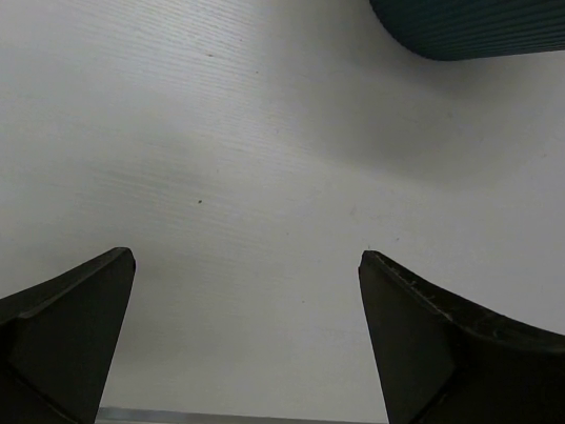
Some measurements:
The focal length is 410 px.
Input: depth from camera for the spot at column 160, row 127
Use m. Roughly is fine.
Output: 0.30 metres
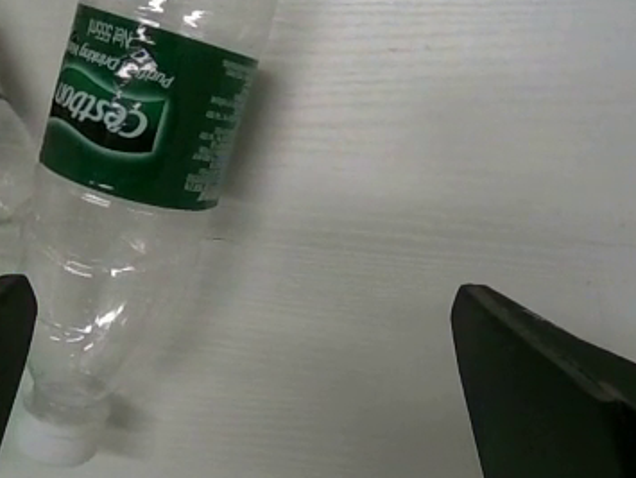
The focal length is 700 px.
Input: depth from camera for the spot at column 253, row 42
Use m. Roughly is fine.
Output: 0.23 metres
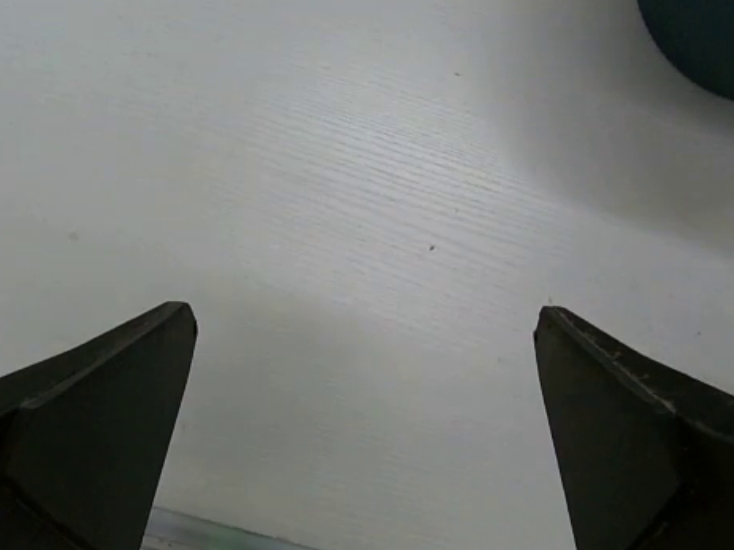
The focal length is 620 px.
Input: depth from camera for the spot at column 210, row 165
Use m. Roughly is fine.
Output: 0.36 metres
